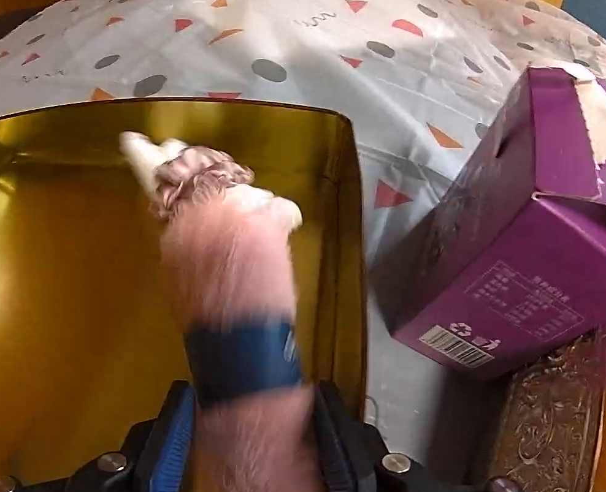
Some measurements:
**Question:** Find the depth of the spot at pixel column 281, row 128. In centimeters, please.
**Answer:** 20.3 centimeters

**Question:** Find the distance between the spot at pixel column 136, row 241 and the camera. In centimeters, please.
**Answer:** 19.7 centimeters

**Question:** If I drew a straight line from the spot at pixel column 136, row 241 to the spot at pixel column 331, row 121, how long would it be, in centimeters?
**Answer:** 12.6 centimeters

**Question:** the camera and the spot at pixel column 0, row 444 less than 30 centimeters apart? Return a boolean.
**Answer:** true

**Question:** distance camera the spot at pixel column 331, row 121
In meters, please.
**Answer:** 0.195 meters

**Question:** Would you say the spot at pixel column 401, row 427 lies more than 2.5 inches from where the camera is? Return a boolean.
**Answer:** true

